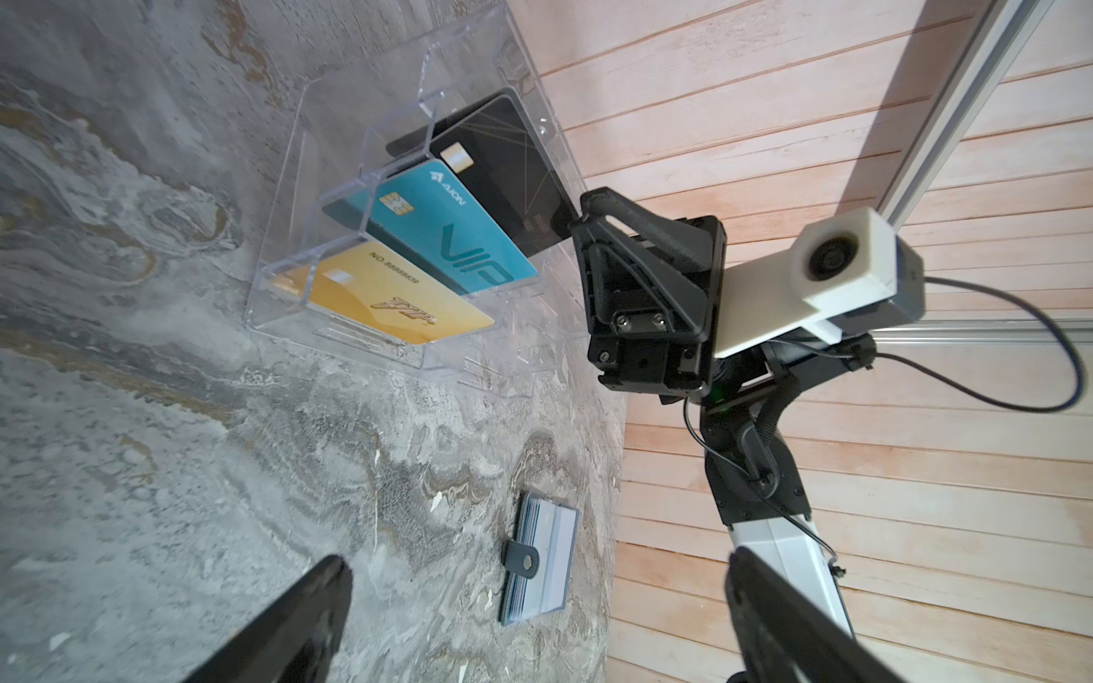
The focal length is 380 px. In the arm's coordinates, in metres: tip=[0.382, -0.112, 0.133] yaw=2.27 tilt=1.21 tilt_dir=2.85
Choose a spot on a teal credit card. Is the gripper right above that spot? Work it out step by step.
Teal credit card: pixel (430, 221)
Where the gripper would land: (235, 510)
Gap right in the image ≈ 0.035 m
Gap up in the image ≈ 0.105 m
Image right, in the arm's axes = (cos(yaw), sin(yaw)) = (cos(2.27), sin(2.27)) = (-0.644, 0.765)
Image up, in the arm's axes = (-sin(yaw), cos(yaw)) = (-0.765, -0.644)
Move = gap right × image right + gap up × image up = 0.035 × (-0.644, 0.765) + 0.105 × (-0.765, -0.644) = (-0.103, -0.041) m
New position = tip + move = (0.382, -0.112) + (-0.103, -0.041) = (0.279, -0.153) m
Length of the move = √((-0.103)² + (-0.041)²) = 0.111 m
Lined up (within 0.02 m)? 0.111 ≥ 0.02, so no
